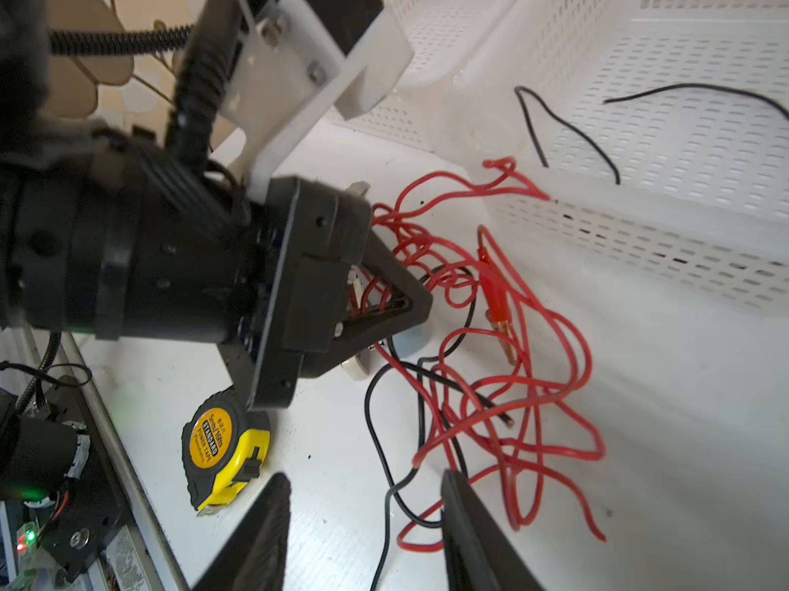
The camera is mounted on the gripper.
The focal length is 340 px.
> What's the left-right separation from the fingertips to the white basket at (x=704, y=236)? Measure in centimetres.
right 15.1 centimeters
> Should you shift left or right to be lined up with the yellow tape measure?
left
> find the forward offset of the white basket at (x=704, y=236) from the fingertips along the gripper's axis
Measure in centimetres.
about 8.3 centimeters
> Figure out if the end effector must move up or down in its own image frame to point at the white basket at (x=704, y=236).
up
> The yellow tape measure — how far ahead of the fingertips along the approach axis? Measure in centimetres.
about 12.8 centimeters
